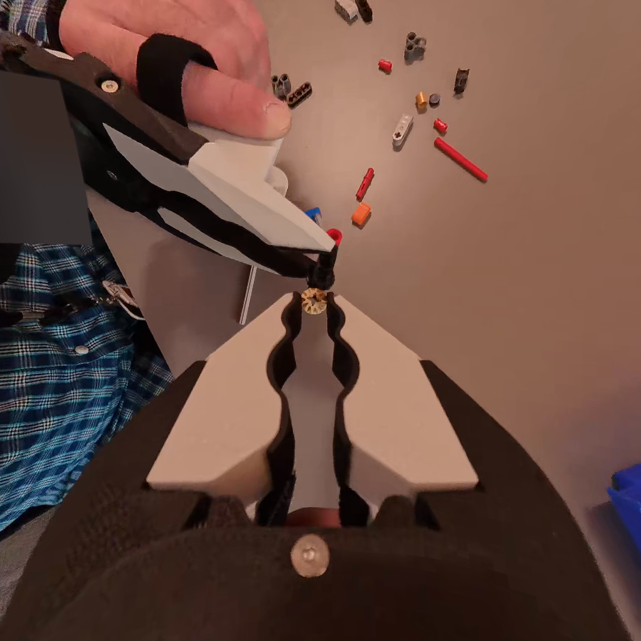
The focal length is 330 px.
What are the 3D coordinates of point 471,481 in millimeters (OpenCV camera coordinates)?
(29, 31, 64)

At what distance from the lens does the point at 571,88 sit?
24.1 centimetres

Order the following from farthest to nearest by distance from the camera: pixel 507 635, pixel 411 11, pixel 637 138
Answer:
pixel 411 11
pixel 637 138
pixel 507 635

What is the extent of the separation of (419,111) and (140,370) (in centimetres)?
39.0

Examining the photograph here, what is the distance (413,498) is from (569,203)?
0.854 feet

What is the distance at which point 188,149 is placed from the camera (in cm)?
12.7

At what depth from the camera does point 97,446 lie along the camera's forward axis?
0.37 m

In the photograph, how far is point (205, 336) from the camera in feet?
0.89

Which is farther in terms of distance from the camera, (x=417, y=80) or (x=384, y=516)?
(x=417, y=80)

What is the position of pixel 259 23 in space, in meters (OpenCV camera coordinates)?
(-0.032, -0.152, 0.171)

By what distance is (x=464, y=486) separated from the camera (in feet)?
0.21

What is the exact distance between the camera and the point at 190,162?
0.13 m

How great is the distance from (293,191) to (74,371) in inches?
9.91

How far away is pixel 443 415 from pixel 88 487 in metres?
0.07

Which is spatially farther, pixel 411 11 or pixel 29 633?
pixel 411 11

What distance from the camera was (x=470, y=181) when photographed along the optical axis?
24.8 centimetres

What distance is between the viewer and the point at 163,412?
3.01 inches

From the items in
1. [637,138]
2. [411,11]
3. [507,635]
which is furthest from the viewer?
[411,11]

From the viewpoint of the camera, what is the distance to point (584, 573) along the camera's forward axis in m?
0.05

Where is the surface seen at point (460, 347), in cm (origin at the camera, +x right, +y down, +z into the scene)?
(10.1, 2.0, 23.9)

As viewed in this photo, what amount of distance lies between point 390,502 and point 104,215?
341 mm

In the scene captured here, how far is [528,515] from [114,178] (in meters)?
0.21

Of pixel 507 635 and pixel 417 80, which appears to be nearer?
pixel 507 635
